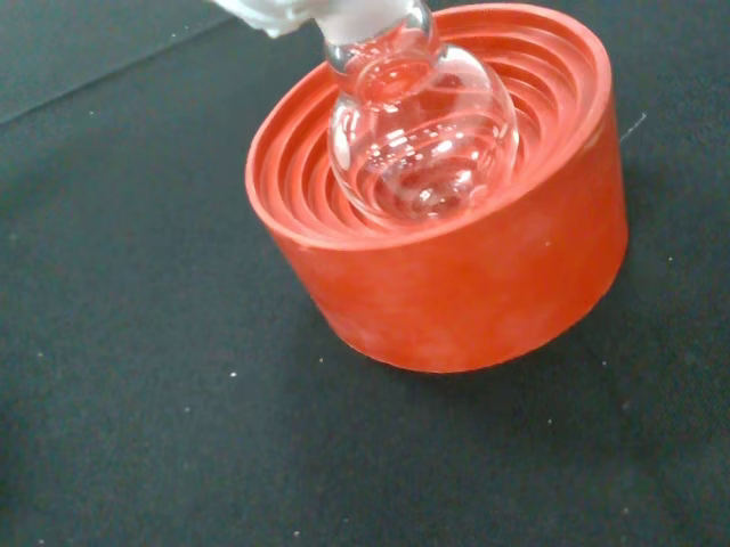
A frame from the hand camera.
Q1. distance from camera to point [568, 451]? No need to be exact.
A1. 0.16 m

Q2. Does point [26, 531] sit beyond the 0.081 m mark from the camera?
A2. yes

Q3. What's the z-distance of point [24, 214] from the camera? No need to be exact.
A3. 0.32 m

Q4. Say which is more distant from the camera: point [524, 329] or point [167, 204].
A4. point [167, 204]

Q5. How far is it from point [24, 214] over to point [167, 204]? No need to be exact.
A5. 0.08 m

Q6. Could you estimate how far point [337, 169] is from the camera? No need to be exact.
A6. 0.19 m

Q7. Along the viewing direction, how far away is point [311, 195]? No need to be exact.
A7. 0.20 m

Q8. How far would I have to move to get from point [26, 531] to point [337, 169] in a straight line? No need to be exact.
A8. 0.13 m

